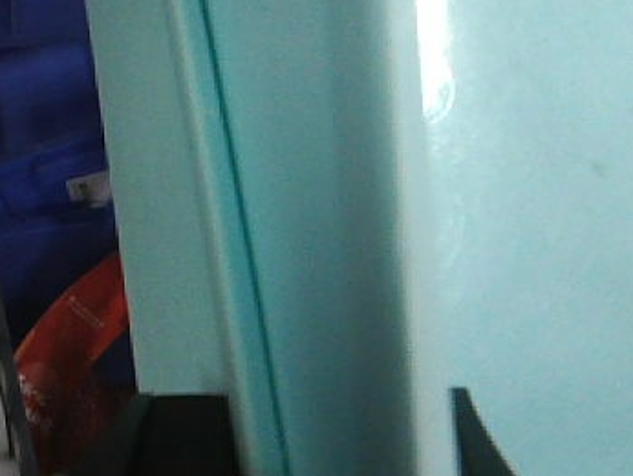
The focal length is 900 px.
Going straight from the point at (x=169, y=185) to the pale sky-blue plastic bin at (x=597, y=151) covers 10.5 centimeters.
Seen from the camera, the pale sky-blue plastic bin at (x=597, y=151) lies at a depth of 20.1 centimeters.
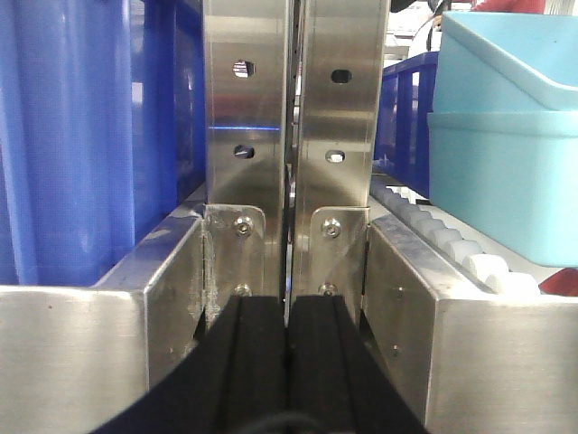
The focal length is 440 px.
Going straight from the point at (x=505, y=187) to the dark-blue crate at (x=82, y=136) covers 28.8 centimeters.
Seen from the camera, the dark-blue crate at (x=82, y=136) lies at a depth of 20.6 centimeters.
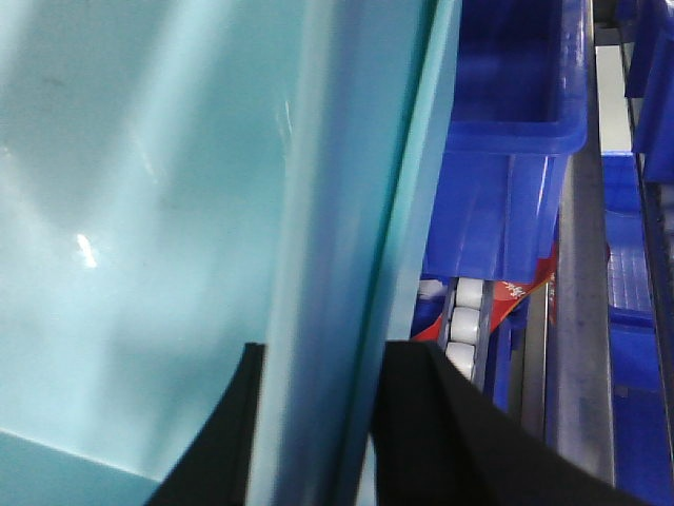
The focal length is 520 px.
Going straight from the point at (x=316, y=471) to the pale blue bin at (x=126, y=211) covers 16.3 centimeters.
Seen from the camera, the point at (x=316, y=471) lies at a depth of 8.2 centimeters.
